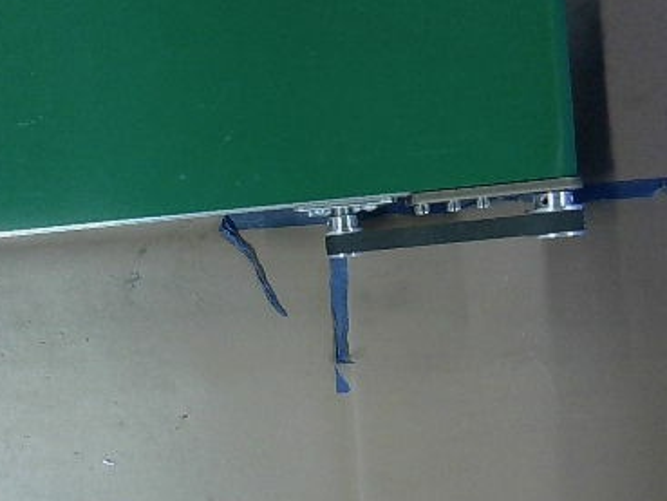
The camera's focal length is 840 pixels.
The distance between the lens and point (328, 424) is 48 cm.
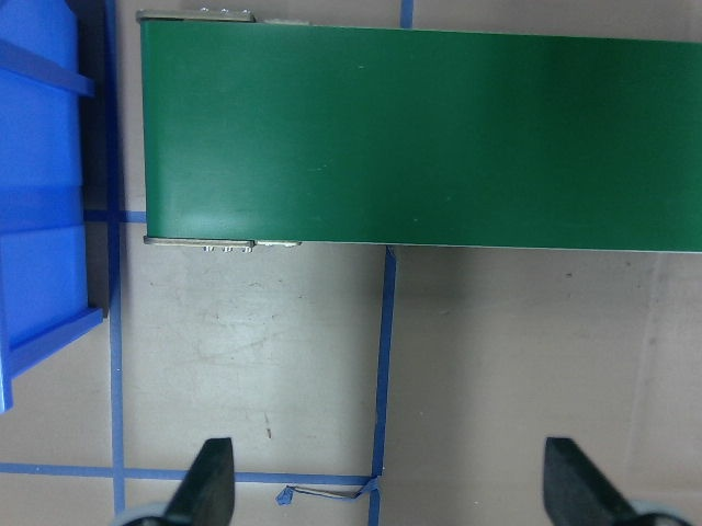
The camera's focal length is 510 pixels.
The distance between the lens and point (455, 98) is 36 cm.
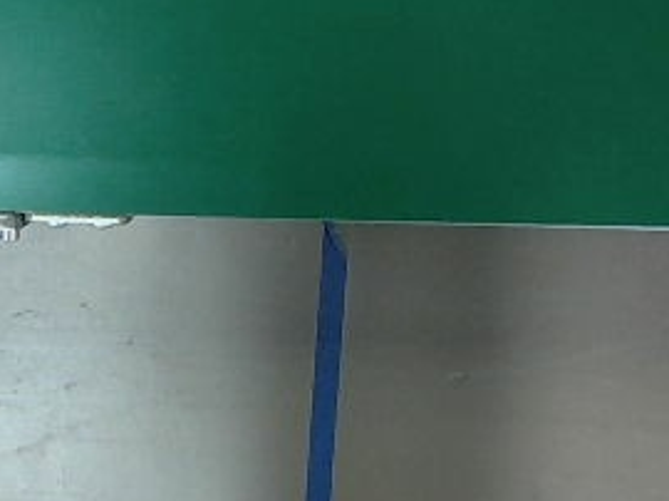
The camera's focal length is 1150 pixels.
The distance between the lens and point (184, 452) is 45 cm.
